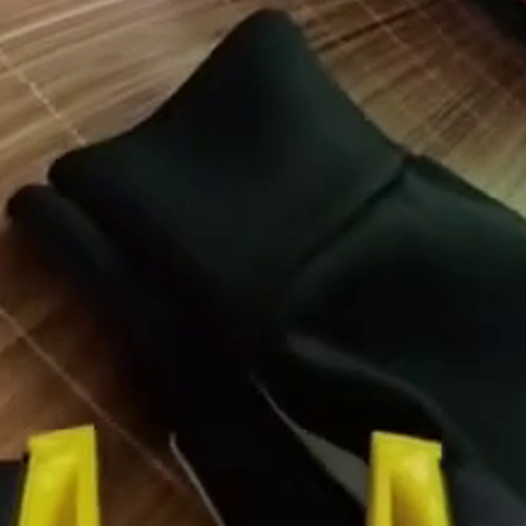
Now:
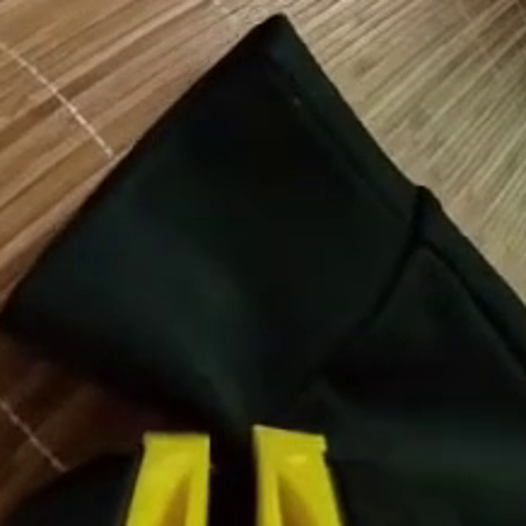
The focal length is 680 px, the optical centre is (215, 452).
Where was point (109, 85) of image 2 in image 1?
out of view
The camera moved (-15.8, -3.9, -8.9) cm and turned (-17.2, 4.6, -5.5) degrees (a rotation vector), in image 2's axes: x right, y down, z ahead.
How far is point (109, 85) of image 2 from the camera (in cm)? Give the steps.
In image 1: out of view, so can't triangulate
Estimated depth ≈ 20.9 cm
